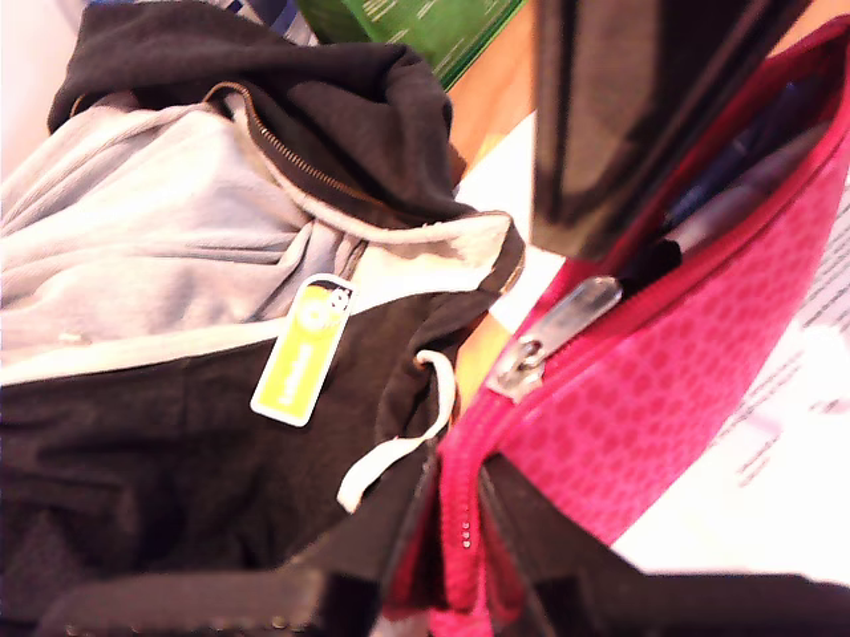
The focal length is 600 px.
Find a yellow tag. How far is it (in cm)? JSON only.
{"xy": [302, 354], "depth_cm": 38.2}
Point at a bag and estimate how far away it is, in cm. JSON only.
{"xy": [632, 398], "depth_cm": 13.7}
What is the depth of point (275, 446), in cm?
37.8
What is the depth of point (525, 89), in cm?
45.4
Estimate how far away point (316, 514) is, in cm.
35.2
